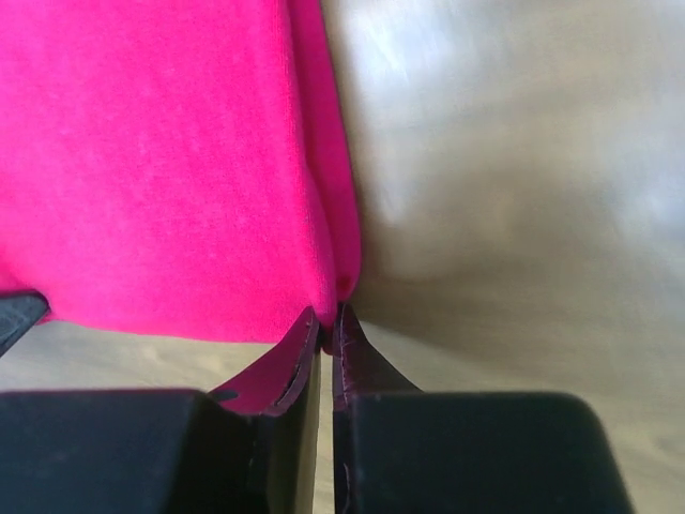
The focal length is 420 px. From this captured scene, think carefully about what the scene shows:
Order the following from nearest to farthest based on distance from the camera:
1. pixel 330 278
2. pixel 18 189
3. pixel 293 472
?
pixel 293 472, pixel 330 278, pixel 18 189

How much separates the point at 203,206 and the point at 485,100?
0.102m

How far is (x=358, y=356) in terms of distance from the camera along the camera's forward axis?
0.096 m

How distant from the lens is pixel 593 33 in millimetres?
91

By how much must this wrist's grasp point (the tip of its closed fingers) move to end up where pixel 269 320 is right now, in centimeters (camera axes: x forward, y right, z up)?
(1.6, -2.4, -0.4)

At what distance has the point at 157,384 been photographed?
231 millimetres

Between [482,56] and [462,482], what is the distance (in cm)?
10.0

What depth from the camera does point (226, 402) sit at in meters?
0.068

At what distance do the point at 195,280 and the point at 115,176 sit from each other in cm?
5.1

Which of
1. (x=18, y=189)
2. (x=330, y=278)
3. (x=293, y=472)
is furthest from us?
(x=18, y=189)

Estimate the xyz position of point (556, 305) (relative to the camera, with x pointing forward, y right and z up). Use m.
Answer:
(0.119, 0.060, -0.013)

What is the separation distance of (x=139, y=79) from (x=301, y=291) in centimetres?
9.1

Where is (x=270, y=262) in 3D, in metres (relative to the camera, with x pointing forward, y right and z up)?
(0.153, -0.027, -0.001)

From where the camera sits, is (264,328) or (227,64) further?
(264,328)

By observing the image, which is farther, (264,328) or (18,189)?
(18,189)

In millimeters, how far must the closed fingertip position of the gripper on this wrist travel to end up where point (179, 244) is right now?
68

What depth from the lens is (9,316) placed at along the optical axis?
0.223m

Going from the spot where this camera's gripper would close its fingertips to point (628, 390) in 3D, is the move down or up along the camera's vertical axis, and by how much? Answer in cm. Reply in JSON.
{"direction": "down", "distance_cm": 1.8}

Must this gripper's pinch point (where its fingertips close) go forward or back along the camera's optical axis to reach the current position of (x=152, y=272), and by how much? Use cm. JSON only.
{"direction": "forward", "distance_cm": 3.2}

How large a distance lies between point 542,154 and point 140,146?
5.30 inches

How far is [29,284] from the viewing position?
0.742ft

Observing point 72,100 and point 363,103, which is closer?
point 363,103

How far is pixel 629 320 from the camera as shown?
4.43 inches

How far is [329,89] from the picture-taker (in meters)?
0.120

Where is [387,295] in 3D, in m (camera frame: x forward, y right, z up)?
(0.142, 0.014, -0.012)

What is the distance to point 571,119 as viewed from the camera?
99 mm

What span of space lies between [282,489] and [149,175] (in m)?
0.133
